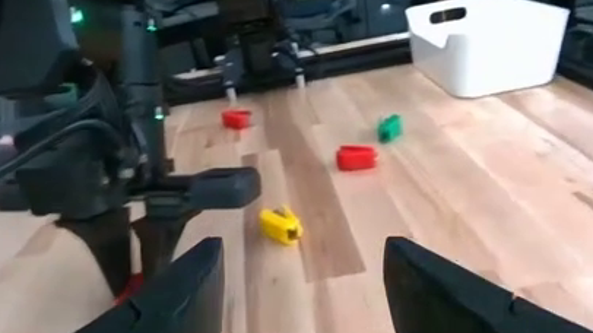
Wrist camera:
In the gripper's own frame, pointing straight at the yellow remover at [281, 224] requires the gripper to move down.
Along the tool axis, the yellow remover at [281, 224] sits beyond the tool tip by 24 centimeters.
